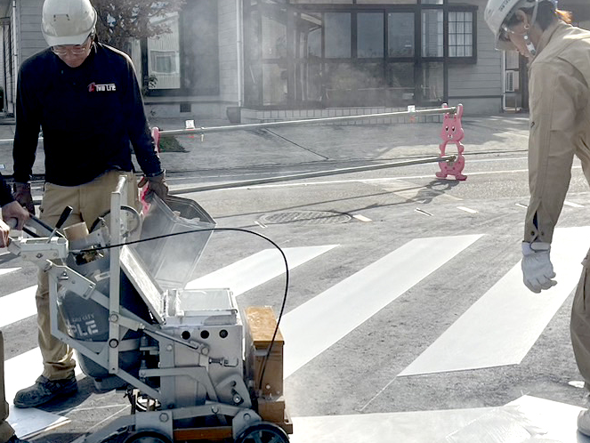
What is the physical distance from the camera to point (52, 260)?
3.99 metres

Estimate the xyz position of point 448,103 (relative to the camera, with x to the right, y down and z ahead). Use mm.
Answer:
(3841, -2966, 22957)

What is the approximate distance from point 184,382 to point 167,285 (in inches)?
26.3

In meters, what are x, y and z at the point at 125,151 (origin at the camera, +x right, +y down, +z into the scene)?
(-0.95, -0.39, 5.06)

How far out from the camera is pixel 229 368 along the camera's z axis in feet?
13.1

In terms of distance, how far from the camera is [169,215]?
4545 millimetres

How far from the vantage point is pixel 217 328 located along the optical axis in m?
3.93

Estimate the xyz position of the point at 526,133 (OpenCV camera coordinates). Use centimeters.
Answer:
(496, -191, 1991)

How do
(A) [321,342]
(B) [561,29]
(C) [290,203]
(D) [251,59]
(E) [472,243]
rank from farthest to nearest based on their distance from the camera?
(D) [251,59] → (C) [290,203] → (E) [472,243] → (A) [321,342] → (B) [561,29]

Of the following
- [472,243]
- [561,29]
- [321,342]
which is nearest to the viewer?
[561,29]

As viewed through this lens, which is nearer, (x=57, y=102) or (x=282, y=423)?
(x=282, y=423)

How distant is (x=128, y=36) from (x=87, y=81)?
12.1 meters

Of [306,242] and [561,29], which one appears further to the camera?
[306,242]

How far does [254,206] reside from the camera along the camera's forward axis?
11.2 meters

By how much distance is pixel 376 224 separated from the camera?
984 centimetres

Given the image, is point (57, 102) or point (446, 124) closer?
point (57, 102)

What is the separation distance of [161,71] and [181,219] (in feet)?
59.0

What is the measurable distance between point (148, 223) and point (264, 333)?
79cm

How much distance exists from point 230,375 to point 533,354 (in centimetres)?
242

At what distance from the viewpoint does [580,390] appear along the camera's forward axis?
16.8ft

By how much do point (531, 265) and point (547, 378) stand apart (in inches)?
69.6

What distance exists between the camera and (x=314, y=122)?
14.9 metres

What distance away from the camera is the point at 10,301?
23.0ft
